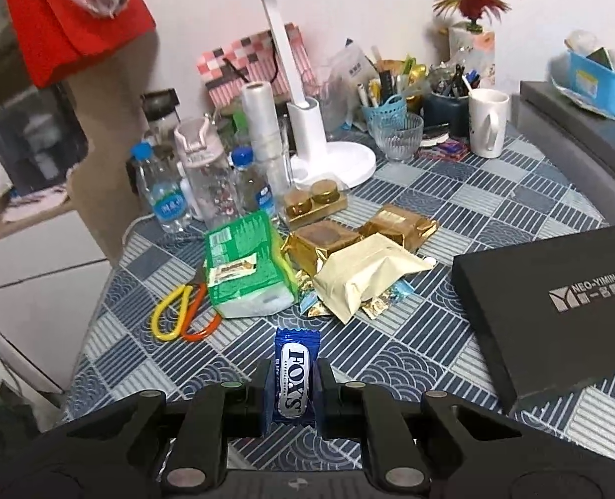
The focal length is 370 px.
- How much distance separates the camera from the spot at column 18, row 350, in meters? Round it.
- ~1.02 m
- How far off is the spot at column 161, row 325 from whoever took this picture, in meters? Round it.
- ~0.51 m
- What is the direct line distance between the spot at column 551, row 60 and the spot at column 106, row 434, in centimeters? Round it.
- ~126 cm
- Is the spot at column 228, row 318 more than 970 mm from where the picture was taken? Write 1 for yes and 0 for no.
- 0
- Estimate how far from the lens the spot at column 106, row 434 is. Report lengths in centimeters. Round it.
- ~7 cm
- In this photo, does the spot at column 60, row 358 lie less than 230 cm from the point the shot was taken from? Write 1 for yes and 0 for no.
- 1
